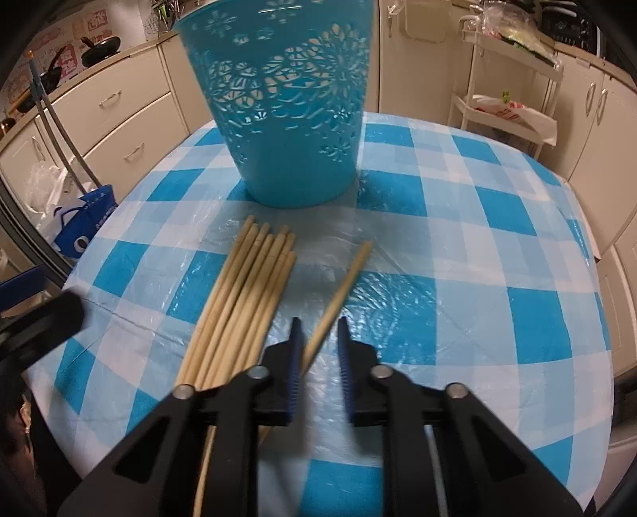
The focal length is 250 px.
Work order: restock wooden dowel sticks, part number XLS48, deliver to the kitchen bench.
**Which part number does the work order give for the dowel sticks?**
Part number XLS48

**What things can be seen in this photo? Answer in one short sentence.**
There are wooden sticks, a container with cut-out patterns, a table with a checked cover, cabinets, a wheeled-style shelf rack, pans, a small bag and a black gripper.

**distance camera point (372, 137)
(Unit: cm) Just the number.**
25.1

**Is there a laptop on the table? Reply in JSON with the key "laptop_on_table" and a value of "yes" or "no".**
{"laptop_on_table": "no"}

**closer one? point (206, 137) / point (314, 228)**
point (314, 228)

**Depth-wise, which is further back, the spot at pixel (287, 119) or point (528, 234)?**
point (528, 234)

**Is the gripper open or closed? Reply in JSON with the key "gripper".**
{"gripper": "open"}

